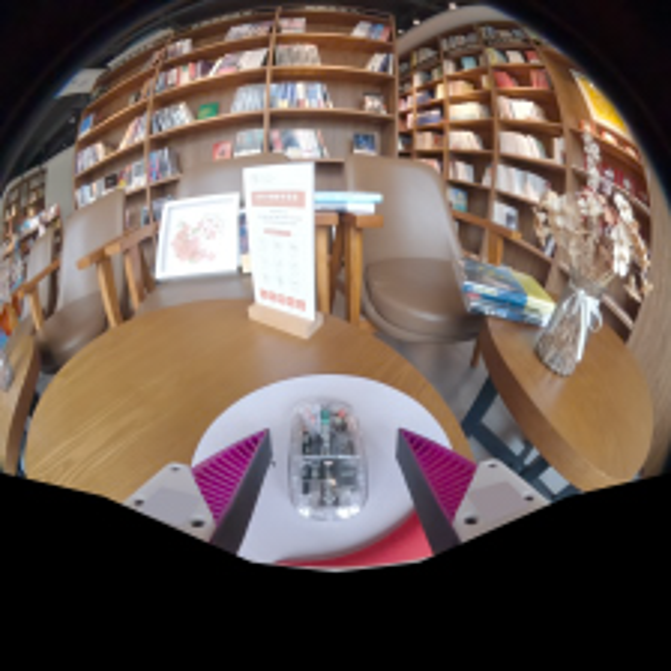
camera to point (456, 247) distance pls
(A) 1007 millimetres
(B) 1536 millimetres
A
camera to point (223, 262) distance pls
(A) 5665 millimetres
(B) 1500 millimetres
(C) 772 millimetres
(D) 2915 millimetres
C
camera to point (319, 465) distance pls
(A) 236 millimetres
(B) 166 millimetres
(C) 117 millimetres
B
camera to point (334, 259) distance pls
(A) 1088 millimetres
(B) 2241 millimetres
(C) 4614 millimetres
A
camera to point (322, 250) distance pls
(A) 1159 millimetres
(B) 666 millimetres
B
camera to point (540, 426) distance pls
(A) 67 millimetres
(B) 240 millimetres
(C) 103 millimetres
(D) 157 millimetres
B
